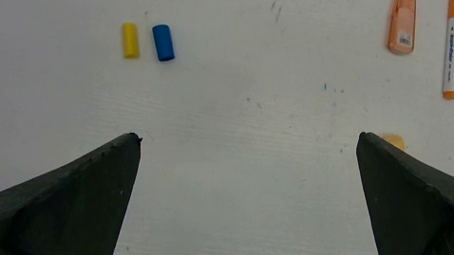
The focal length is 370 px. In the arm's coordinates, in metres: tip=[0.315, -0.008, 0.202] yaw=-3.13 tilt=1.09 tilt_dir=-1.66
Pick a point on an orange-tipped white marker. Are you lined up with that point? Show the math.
Orange-tipped white marker: at (450, 72)
Where the gripper would land if lowered vertically: (222, 154)
Gap right in the picture ~ 0.237 m
Gap up in the picture ~ 0.086 m
Picture right, in the arm's axes = (cos(yaw), sin(yaw)) = (cos(-3.13), sin(-3.13)) = (-1.000, -0.012)
Picture up, in the arm's axes = (-sin(yaw), cos(yaw)) = (0.012, -1.000)
Move = gap right * picture right + gap up * picture up = 0.237 * (-1.000, -0.012) + 0.086 * (0.012, -1.000) = (-0.236, -0.089) m
Target = tip + move = (0.315, -0.008) + (-0.236, -0.089) = (0.079, -0.097) m
Distance to move = sqrt((-0.236)**2 + (-0.089)**2) = 0.252 m
Lined up (within 0.02 m)? 0.252 >= 0.02, so no
